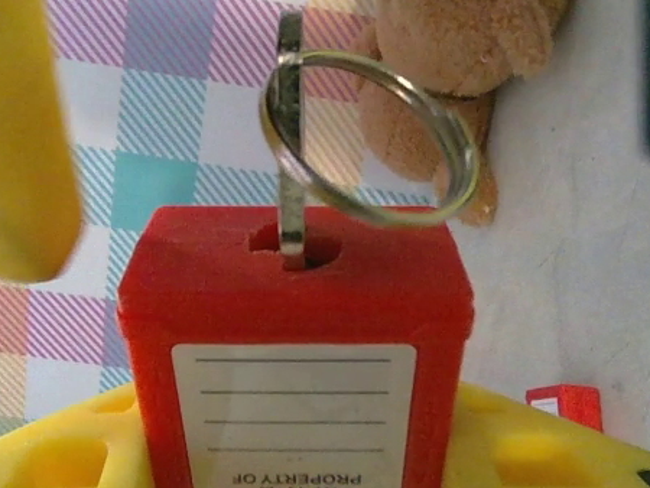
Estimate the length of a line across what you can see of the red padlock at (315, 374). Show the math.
Real size ≈ 3.6 cm
Edges: (135, 374), (458, 374)
Size in pixels = 458 - 135 = 323 px
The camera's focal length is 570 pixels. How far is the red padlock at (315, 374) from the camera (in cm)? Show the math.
Depth = focal length · real size / size in pixels = 570 · 3.6 / 323 = 6.4 cm
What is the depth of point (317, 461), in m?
0.067
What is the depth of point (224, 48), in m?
0.577
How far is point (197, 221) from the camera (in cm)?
7.3
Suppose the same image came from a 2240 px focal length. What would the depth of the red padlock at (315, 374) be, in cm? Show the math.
Depth = focal length · real size / size in pixels = 2240 · 3.6 / 323 = 25.0 cm
